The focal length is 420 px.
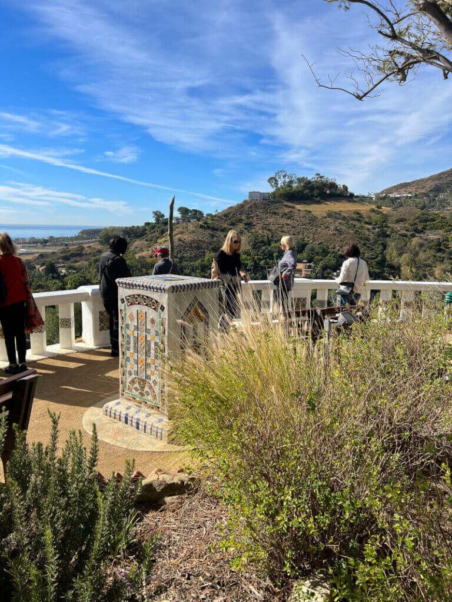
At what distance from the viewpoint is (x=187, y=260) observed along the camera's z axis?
3416 centimetres

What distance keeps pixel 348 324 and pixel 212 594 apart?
110 inches

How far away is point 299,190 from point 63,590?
198ft

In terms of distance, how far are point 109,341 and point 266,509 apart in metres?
5.17

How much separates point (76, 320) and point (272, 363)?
6.97 m

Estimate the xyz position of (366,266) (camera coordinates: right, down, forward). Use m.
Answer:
(1.79, -0.44, 5.27)

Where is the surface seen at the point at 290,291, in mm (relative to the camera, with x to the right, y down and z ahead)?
(806, -114, 5191)

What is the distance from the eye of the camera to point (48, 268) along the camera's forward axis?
15.4 m

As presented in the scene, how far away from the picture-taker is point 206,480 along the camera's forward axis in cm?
224

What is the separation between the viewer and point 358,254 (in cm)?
527

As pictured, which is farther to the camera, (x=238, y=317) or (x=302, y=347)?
(x=238, y=317)

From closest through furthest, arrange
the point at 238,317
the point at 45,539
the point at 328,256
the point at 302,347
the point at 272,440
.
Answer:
the point at 45,539, the point at 272,440, the point at 302,347, the point at 238,317, the point at 328,256

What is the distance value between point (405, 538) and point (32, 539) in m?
1.19

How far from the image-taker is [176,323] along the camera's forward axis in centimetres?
329

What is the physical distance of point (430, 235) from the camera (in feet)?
109

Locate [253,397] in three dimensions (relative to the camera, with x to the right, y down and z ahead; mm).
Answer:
(145, 508, 2193)

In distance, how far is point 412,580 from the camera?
1.26 meters

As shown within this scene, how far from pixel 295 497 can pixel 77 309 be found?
9489 millimetres

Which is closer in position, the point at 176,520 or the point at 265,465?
the point at 265,465

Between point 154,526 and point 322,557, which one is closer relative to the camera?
point 322,557

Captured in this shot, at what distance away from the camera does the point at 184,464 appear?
2.34 metres

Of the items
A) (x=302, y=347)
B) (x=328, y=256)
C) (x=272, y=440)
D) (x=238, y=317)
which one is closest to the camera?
(x=272, y=440)

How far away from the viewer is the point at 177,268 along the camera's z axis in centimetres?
591
